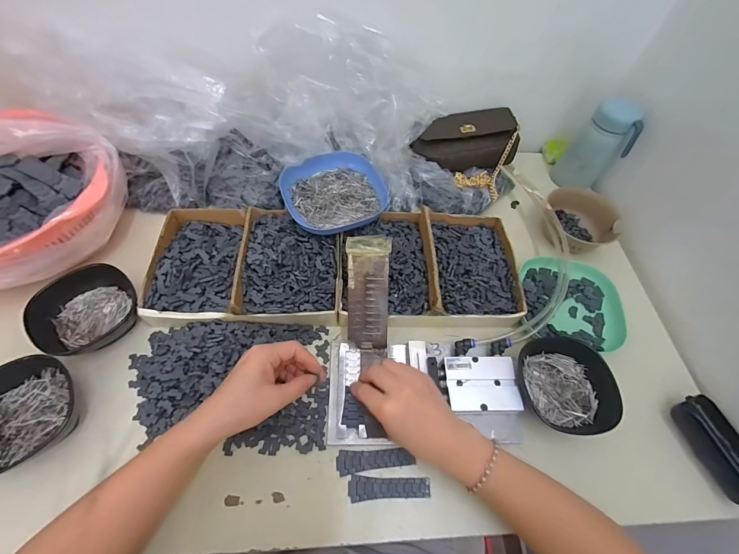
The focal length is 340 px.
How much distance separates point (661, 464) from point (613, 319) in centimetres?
17.8

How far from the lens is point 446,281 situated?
45.2cm

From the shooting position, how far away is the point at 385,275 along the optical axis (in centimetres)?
41.1

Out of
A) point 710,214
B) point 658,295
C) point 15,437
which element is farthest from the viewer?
point 658,295

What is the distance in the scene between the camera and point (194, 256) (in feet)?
1.523

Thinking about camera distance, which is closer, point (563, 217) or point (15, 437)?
point (15, 437)

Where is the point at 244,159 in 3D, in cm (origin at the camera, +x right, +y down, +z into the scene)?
(-18.8, -17.8, 51.0)

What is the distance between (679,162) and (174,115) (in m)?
0.720

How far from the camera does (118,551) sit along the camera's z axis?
0.886 feet

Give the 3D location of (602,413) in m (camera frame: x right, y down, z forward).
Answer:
(0.262, 0.153, 0.380)

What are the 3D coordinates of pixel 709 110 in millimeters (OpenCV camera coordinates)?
(485, -237, 482)

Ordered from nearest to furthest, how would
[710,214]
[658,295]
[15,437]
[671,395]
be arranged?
[15,437] < [671,395] < [710,214] < [658,295]

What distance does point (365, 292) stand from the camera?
1.354ft

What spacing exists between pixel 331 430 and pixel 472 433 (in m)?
0.152

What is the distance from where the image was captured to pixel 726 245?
0.433m

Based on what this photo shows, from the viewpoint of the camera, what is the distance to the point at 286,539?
331 millimetres

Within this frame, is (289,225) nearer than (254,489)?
No

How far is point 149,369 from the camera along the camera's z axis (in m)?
0.392

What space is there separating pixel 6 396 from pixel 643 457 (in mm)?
736

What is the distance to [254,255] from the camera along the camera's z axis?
0.440 metres

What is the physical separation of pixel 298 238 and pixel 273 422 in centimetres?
23.4

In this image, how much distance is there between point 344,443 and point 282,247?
10.04 inches
